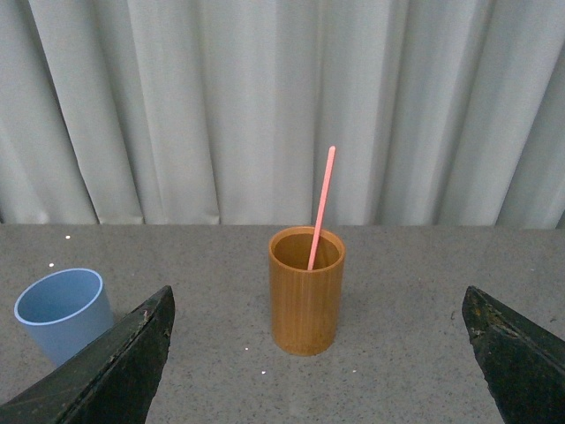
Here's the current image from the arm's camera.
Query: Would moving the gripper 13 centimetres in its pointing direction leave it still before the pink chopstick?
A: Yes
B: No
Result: A
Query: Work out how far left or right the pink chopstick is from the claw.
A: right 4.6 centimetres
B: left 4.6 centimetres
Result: A
